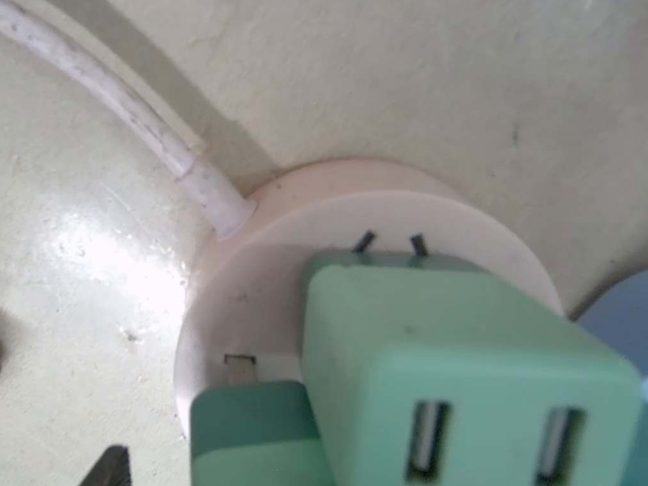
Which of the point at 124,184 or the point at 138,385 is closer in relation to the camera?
the point at 124,184

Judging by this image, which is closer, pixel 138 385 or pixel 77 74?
pixel 77 74

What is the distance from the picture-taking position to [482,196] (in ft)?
0.447

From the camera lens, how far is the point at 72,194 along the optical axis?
113 millimetres

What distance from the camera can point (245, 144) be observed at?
0.118 metres

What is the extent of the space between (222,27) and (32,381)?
4.89 inches

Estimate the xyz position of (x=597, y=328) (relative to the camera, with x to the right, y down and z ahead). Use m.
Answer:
(0.075, 0.023, 0.143)

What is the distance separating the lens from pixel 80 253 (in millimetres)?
120

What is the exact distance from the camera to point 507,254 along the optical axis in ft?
0.365

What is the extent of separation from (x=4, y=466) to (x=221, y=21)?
16.6 cm

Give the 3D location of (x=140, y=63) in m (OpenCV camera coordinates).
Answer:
(-0.048, -0.044, 0.105)

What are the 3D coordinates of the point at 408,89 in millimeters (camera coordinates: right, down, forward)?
(21, -38, 121)

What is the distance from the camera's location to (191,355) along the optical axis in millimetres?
103

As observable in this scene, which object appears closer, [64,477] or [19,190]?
[19,190]

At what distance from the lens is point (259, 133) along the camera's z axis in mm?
117

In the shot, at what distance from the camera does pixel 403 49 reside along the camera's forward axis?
0.117 metres

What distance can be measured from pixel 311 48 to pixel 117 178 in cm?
6.3

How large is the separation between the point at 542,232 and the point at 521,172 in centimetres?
2.0

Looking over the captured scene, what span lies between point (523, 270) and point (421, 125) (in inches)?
1.68

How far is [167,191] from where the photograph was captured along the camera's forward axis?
11.8 centimetres

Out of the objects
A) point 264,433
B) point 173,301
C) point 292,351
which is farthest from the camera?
point 173,301

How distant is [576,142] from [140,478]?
17.6 cm

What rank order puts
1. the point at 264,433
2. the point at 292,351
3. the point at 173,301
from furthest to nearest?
the point at 173,301 > the point at 292,351 > the point at 264,433
